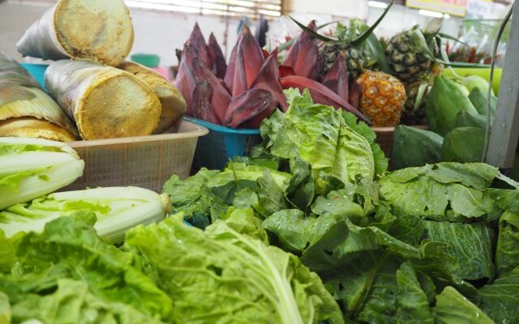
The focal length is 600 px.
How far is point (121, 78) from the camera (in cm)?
106.8
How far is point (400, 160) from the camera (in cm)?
122.5
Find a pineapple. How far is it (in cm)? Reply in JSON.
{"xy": [413, 52], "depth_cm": 156.1}
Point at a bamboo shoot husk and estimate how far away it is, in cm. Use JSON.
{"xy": [103, 100], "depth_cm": 106.2}
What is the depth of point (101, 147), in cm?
105.4
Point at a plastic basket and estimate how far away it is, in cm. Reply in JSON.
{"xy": [138, 159], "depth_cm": 110.8}
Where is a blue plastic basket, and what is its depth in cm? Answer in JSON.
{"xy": [221, 145], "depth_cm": 124.0}
